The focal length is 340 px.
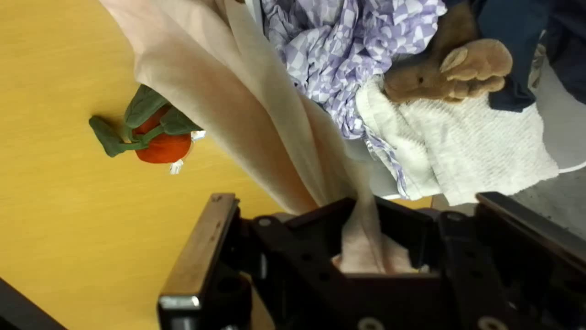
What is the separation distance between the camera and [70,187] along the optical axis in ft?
1.83

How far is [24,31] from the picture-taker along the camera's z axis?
1.314ft

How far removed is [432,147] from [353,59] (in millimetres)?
147

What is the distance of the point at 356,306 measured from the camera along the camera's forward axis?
0.07 meters

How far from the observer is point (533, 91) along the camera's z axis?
40.2 centimetres

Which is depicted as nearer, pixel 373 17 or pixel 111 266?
pixel 373 17

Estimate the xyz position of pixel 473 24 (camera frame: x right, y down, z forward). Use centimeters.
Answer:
(18.3, -14.5, 34.5)

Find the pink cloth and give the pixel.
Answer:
[256, 114]

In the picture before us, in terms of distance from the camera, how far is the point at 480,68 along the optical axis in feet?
1.14

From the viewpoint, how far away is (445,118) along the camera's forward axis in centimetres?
39.2

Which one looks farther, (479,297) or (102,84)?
(102,84)

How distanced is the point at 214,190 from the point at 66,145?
234 millimetres

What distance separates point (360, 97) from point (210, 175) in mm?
298

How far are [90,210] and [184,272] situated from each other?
609 mm

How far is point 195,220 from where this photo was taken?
0.64 m

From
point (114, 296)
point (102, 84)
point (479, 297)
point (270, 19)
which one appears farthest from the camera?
point (114, 296)

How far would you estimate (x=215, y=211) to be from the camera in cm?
12.4

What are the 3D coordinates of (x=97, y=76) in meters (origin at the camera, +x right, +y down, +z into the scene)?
(-0.260, -0.118, 0.444)

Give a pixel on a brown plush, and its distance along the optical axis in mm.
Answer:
(412, 82), 370 mm
